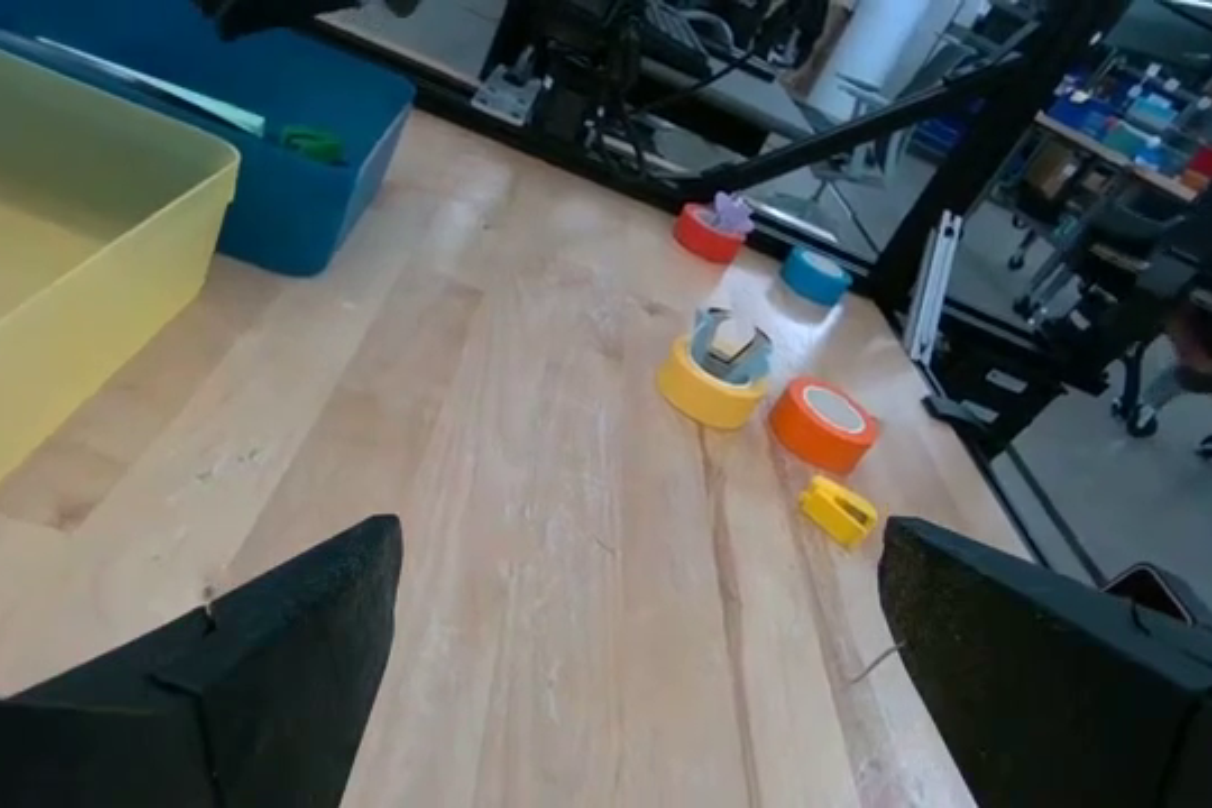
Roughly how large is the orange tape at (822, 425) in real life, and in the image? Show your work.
Actual size ≈ 6.0 cm
Edge pixels: (781, 395), (863, 457)
Size in the image = √((863 - 781)² + (457 - 395)²) = 103 px
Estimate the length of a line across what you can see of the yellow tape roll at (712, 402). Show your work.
Actual size ≈ 5.7 cm
Edge pixels: (665, 364), (751, 412)
Size in the image = √((751 - 665)² + (412 - 364)²) = 98 px
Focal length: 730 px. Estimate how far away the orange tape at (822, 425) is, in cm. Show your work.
Distance = focal length · actual size / size in the image = 730 · 6.0 / 103 = 42.5 cm
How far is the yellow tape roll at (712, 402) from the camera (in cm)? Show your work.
Distance = focal length · actual size / size in the image = 730 · 5.7 / 98 = 42.5 cm
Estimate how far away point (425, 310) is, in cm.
40.0
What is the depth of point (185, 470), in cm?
25.8
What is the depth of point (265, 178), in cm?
33.7
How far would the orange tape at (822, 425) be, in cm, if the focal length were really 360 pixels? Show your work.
Distance = focal length · actual size / size in the image = 360 · 6.0 / 103 = 21.0 cm
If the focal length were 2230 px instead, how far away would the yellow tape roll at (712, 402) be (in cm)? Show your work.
Distance = focal length · actual size / size in the image = 2230 · 5.7 / 98 = 129.7 cm
